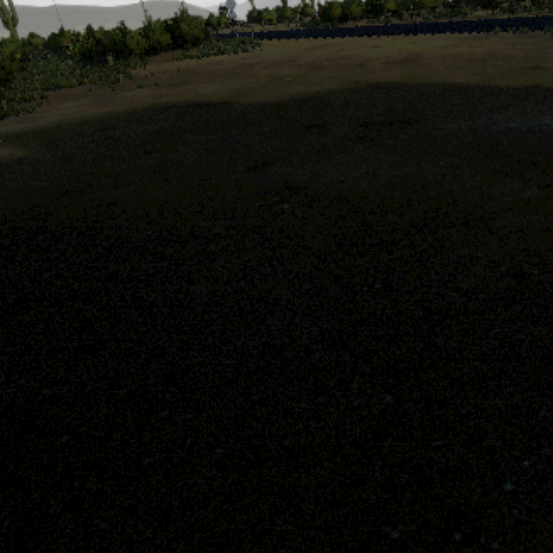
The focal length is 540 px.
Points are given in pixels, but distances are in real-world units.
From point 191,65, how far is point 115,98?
31.6 feet

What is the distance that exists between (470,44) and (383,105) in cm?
1090

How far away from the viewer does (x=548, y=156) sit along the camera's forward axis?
688 cm

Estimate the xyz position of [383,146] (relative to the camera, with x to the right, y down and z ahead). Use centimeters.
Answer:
(177, -203, 883)

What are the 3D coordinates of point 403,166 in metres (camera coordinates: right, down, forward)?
(1.78, -1.47, 7.45)

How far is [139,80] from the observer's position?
26.4 meters

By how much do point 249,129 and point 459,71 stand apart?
23.0ft

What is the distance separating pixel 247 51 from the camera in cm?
3131

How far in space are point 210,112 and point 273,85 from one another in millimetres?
4152

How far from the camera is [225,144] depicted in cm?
1078

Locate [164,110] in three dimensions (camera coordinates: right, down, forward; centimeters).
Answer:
(-275, -431, 1627)

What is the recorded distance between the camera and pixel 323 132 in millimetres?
10439

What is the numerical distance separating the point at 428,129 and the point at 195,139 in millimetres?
4612

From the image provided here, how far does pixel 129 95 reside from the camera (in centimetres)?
2126

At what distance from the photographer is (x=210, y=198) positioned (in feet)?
24.7

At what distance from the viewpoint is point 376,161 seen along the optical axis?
7.90 m

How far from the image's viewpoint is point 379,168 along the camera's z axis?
7.50 meters
